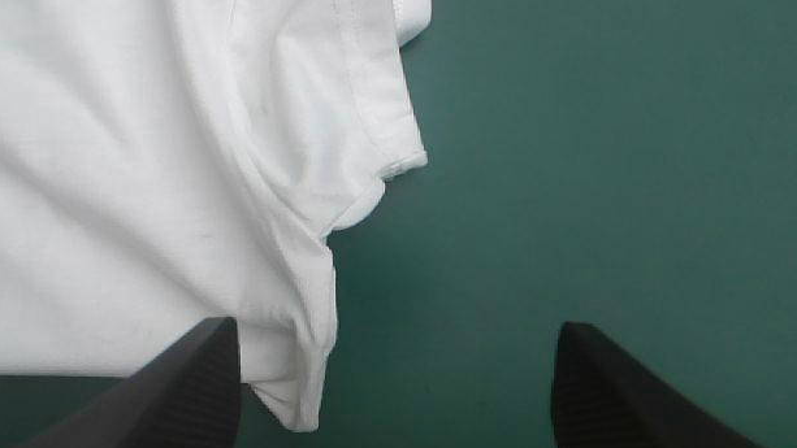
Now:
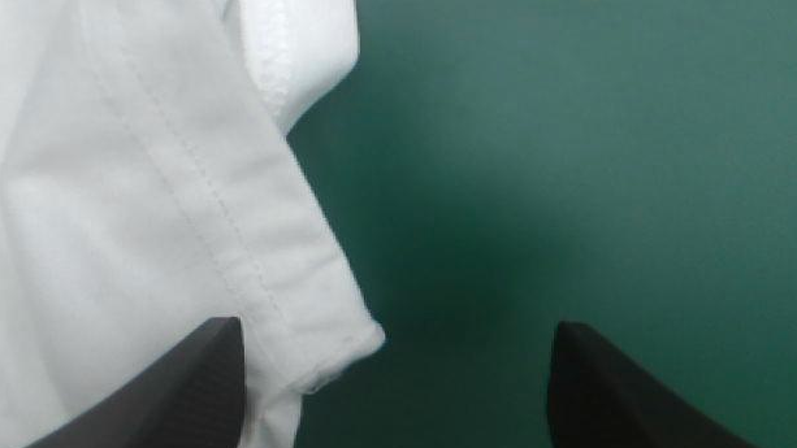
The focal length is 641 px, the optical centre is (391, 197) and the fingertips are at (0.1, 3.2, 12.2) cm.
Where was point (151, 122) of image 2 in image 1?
[347, 19]
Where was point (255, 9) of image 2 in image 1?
out of view
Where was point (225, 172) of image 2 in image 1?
[369, 53]
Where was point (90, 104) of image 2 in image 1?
[325, 5]
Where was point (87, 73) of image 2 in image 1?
out of view
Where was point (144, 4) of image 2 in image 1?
out of view
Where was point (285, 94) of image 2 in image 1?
[398, 27]
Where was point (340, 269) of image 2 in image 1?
[411, 120]
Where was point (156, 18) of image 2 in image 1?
out of view
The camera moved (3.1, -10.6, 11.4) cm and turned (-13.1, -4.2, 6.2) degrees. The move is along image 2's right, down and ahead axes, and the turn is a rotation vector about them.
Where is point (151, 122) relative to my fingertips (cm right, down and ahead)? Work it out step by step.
In image 1: (347, 19)
Lens distortion: small
Corrected for the turn = (347, 19) rotated by (13.1, 4.2, -6.2) degrees = (363, -148)
Disparity in y = -148 - 122 = -270 px
Pixels from centre = -148 - 197 = -345 px
Depth = (focal length * move down - pixels from centre * move ahead) / disparity = (641 * (-10.6) - (-345) * 11.4) / (-270) = (-6794.6 - (-3933)) / (-270) = -2861.6 / (-270) = 10.6 cm
Right of the camera = (x - centre x) * depth / focal length = (151 - 391) * 10.6 / 641 = -4.0 cm
Down from the camera = (y - centre y) * depth / focal length = (122 - 197) * 10.6 / 641 = -1.2 cm
Offset = (right, down, depth) - fingertips = (-4.0, -1.2, 10.6) - (0.1, 3.2, 12.2) = (-4.1, -4.4, -1.6) cm
Between the fingers? no
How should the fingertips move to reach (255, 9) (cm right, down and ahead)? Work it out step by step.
In image 1: out of view, so can't triangulate
Depth by eye ≈ 11.6 cm
Right of the camera = (x - centre x) * depth / focal length = (255 - 391) * 11.6 / 641 = -2.5 cm
Down from the camera = (y - centre y) * depth / focal length = (9 - 197) * 11.6 / 641 = -3.4 cm
Offset = (right, down, depth) - fingertips = (-2.5, -3.4, 11.6) - (0.1, 3.2, 12.2) = (-2.6, -6.6, -0.6) cm
Between the fingers? no
